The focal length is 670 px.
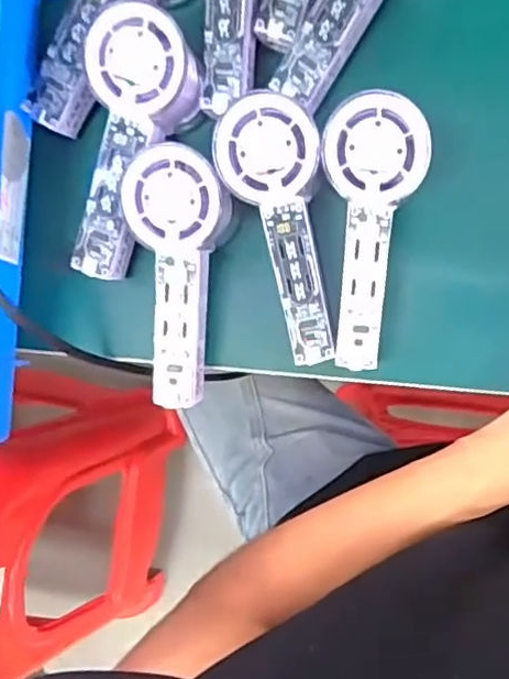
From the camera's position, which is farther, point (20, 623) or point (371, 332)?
point (20, 623)

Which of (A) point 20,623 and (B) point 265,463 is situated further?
(A) point 20,623

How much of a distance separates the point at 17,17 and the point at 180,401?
0.765 feet

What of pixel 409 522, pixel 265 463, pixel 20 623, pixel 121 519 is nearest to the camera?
pixel 409 522

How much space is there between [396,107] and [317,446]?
0.309 m

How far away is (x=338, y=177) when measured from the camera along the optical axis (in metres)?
0.381

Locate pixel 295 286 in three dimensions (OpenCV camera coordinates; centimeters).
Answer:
(2.6, -2.9, 40.4)

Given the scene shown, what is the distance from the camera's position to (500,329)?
424 millimetres

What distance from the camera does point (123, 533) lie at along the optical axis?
106.3cm

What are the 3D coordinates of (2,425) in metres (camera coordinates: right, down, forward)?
(-0.159, 0.058, 0.451)

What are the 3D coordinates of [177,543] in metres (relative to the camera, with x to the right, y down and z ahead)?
(-0.138, 0.376, 1.214)

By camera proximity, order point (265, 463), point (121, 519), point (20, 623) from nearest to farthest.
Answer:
point (265, 463), point (20, 623), point (121, 519)

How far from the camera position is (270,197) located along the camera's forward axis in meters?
0.395

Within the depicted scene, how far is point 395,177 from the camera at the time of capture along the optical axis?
377 mm

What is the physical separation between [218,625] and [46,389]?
75.2 cm

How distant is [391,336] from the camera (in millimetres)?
431

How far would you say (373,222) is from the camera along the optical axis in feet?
1.261

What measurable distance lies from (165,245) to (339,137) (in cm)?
11.5

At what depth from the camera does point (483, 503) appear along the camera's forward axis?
37.7 cm

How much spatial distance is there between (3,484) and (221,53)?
2.084ft

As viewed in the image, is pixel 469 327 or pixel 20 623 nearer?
pixel 469 327

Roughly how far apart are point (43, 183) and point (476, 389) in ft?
1.014

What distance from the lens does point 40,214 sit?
471 millimetres
